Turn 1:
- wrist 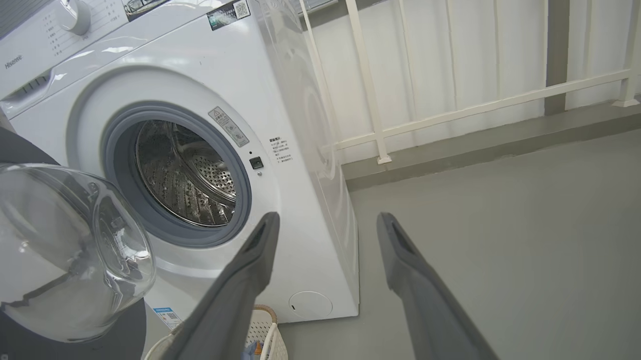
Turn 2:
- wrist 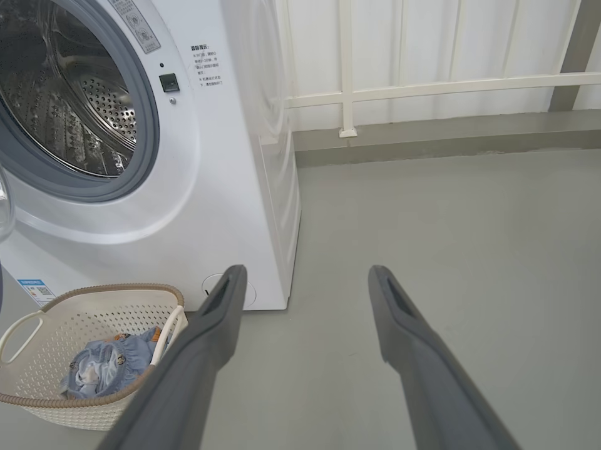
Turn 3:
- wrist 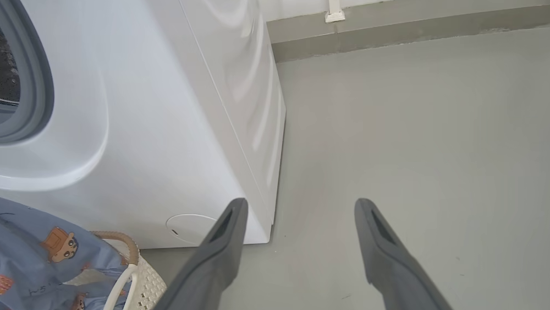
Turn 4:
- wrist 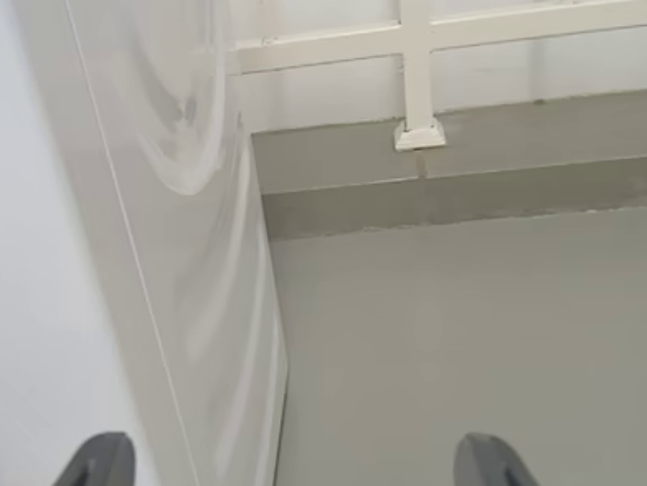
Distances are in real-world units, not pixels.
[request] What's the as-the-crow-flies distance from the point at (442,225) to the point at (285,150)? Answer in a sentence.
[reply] The distance of the point at (442,225) from the point at (285,150) is about 25.5 cm.
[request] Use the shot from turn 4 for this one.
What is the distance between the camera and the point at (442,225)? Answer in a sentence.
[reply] From the look of it, the point at (442,225) is 106.6 cm from the camera.
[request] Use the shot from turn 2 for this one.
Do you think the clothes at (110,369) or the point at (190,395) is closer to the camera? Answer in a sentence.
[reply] The nearer to the camera, of the clothes at (110,369) and the point at (190,395), is the point at (190,395).
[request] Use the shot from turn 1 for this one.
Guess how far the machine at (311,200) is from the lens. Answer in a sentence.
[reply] The estimated depth of the machine at (311,200) from the camera is 45.4 cm.
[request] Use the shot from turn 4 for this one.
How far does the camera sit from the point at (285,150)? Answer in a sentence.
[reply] From the look of it, the point at (285,150) is 117.5 cm from the camera.
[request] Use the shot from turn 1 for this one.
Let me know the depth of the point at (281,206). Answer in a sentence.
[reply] Seen from the camera, the point at (281,206) lies at a depth of 46.8 cm.
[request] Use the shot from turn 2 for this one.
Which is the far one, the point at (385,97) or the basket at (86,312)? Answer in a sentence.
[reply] Of the pair the point at (385,97) and the basket at (86,312), the one farther out is the point at (385,97).
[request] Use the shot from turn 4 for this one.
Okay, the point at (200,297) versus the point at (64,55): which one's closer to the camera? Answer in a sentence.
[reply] The point at (200,297) and the point at (64,55) differ in depth, and the closer of them is the point at (64,55).
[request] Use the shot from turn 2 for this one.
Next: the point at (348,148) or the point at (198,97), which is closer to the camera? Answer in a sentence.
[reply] Of the point at (198,97) and the point at (348,148), the one nearer the lens is the point at (198,97).
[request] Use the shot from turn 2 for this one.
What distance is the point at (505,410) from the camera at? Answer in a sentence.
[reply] The estimated depth of the point at (505,410) from the camera is 42.9 cm.
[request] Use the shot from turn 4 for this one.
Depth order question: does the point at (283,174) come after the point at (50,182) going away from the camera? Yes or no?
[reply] Yes.
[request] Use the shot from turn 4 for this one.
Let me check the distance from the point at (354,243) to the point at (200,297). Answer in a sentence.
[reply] From the point at (354,243) to the point at (200,297) it is 57.4 cm.
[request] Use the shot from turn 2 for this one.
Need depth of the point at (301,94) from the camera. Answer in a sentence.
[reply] The point at (301,94) has a depth from the camera of 115.5 cm.
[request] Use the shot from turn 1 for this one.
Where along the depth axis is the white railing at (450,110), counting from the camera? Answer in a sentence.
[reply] The camera depth at the white railing at (450,110) is 114.7 cm.
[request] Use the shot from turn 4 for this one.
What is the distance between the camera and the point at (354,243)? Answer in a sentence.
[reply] The estimated depth of the point at (354,243) from the camera is 104.7 cm.
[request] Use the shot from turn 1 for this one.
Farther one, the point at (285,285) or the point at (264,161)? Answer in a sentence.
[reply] Of the point at (285,285) and the point at (264,161), the one with the larger depth is the point at (285,285).
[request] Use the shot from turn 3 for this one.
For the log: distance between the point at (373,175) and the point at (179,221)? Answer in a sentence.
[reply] Between the point at (373,175) and the point at (179,221), the distance is 35.9 cm.
